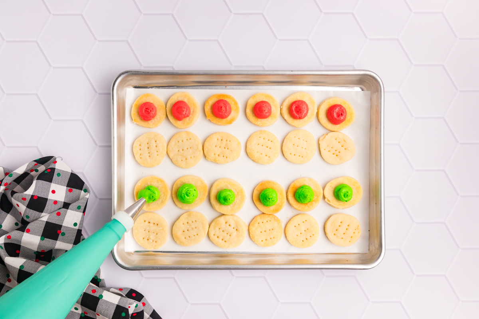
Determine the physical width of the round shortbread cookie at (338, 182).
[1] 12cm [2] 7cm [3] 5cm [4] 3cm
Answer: [3]
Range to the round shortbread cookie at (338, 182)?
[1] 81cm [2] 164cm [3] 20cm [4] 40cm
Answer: [4]
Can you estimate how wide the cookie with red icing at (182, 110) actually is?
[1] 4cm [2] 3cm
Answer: [1]
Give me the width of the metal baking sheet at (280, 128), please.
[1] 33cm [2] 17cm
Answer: [1]
